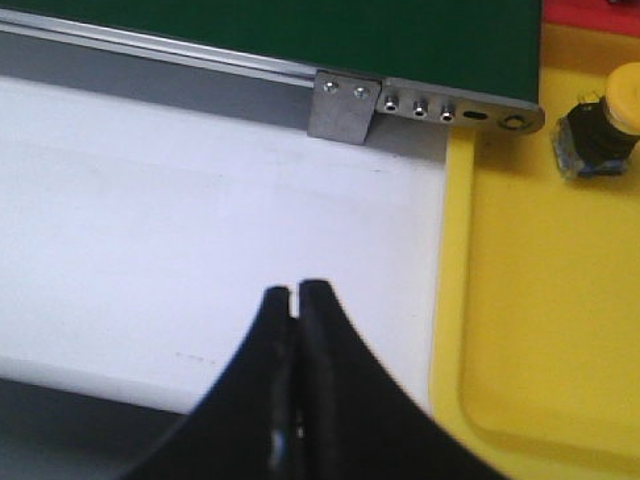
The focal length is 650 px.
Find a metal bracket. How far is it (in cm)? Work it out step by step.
Pixel: (344, 99)
Opposite edges: (312, 102), (371, 113)
Span in pixels = √((371 - 312)² + (113 - 102)²) = 60 px
Actual span ≈ 3.2 cm
Distance from the camera = focal length · actual span / span in pixels = 650 · 3.2 / 60 = 34.7 cm
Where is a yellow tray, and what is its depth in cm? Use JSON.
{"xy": [576, 360], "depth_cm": 33.0}
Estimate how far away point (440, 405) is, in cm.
29.3
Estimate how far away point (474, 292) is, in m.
0.34
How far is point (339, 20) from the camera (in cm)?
33.0
